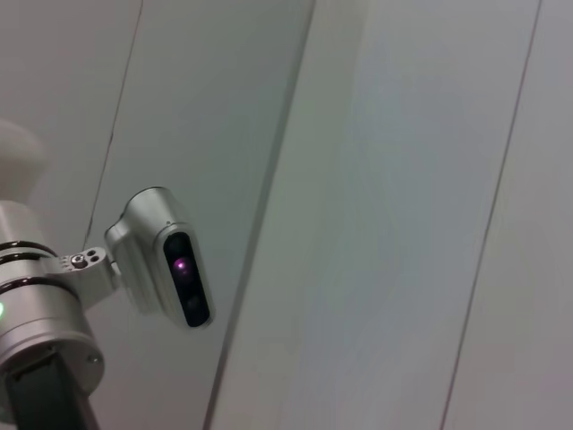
Euclidean distance the wall at (386, 179) to the spot at (73, 75) (cm) = 83.5
the spot at (474, 116) range from camera (cm) = 48.6
lens-to-wall at (386, 179) distance (cm) = 60.0
the spot at (115, 310) depth value (cm) = 112.3
the spot at (172, 130) depth from viewpoint (cm) = 118.4
